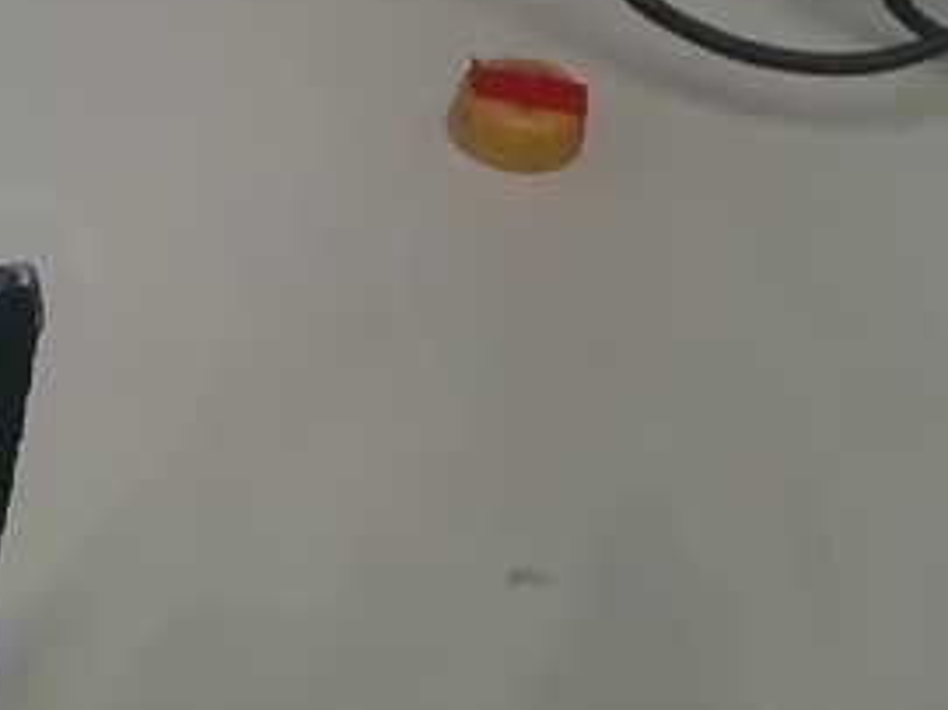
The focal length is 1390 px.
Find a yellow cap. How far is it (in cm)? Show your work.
Location: (519, 110)
Edges: (458, 107), (583, 123)
Span in pixels = √((583 - 458)² + (123 - 107)²) = 126 px
Physical span ≈ 2.7 cm
Distance = focal length · physical span / span in pixels = 1390 · 2.7 / 126 = 29.8 cm
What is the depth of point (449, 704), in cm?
20.1
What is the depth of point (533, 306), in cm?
27.1
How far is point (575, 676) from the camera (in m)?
0.207
